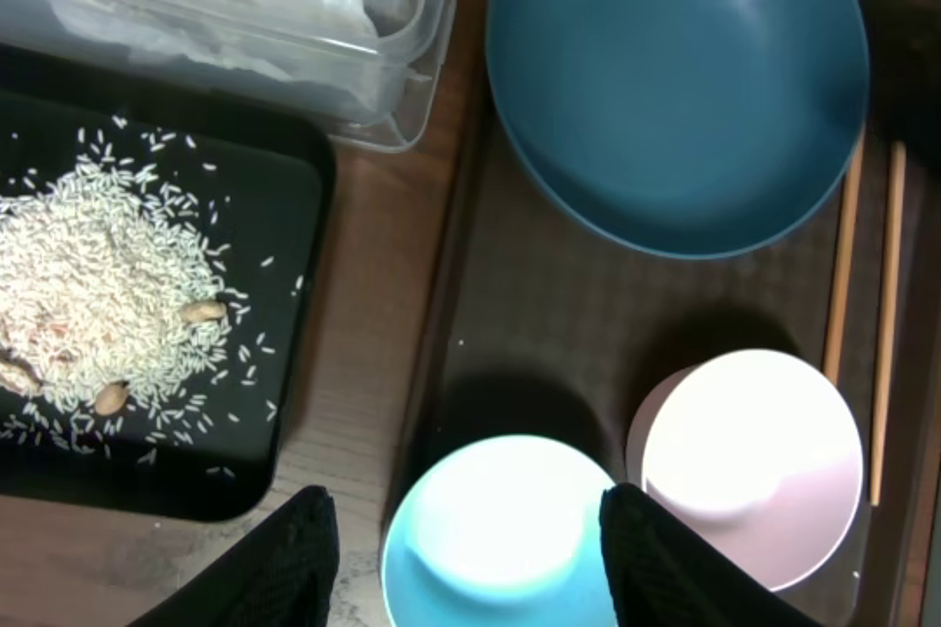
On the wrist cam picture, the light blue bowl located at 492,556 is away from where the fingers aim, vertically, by 17.3 cm down.
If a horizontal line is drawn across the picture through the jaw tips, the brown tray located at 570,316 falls above it.
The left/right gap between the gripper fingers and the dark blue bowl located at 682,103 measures 12.6 cm to the right.
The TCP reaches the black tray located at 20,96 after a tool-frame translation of 21.7 cm to the left, 4.8 cm up and 22.0 cm forward.
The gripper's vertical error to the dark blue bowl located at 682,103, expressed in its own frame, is 3.8 cm up.
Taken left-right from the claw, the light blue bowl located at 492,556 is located 1.5 cm to the right.
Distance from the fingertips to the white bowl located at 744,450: 27.9 cm.
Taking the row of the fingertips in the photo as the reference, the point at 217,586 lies below it.
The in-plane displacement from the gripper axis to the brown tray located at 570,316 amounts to 5.9 cm to the right and 6.6 cm down.
